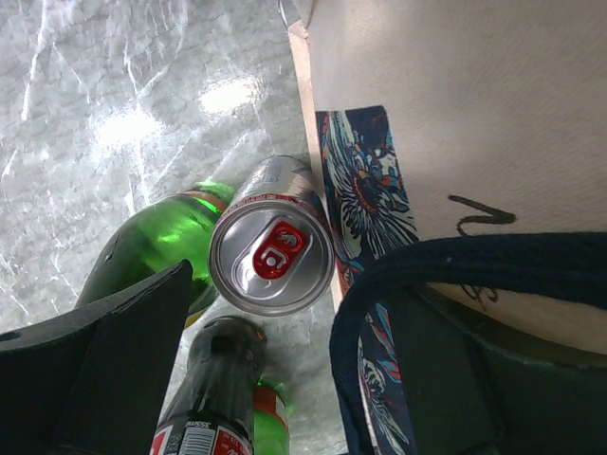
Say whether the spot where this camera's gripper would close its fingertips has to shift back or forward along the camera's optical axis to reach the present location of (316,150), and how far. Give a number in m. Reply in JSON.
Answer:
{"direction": "forward", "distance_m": 0.111}

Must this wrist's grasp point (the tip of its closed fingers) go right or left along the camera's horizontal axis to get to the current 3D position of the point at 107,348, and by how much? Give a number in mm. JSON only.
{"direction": "left", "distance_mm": 40}

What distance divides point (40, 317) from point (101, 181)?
13.4cm

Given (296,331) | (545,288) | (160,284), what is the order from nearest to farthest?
1. (545,288)
2. (160,284)
3. (296,331)

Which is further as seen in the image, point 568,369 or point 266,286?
point 266,286

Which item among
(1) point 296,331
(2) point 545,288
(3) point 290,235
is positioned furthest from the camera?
(1) point 296,331

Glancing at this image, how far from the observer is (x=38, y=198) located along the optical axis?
275 mm

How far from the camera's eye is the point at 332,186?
172mm

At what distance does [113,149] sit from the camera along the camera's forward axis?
0.27 meters

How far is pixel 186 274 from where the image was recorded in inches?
5.70

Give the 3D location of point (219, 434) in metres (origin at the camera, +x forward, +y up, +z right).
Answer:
(0.199, -0.111, -0.045)

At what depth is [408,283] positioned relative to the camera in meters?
0.11

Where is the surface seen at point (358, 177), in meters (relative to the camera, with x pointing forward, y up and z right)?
(0.140, 0.020, 0.021)

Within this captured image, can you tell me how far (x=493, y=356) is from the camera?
6.6cm

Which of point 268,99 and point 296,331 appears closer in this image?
point 268,99

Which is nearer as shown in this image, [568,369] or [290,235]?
[568,369]

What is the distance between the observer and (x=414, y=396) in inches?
4.30

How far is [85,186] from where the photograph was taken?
0.895 ft

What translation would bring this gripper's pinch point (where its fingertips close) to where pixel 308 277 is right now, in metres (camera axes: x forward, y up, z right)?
(0.004, -0.002, 0.009)

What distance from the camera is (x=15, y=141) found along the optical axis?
0.860 ft

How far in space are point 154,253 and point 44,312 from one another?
0.698 ft

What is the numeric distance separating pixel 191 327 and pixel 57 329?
242mm

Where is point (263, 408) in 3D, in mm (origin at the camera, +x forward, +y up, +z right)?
(297, -143, -31)

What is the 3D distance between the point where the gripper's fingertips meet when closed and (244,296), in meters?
0.02

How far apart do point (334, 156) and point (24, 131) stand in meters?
0.24

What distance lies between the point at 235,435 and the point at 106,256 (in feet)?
0.40

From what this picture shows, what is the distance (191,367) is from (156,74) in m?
0.21
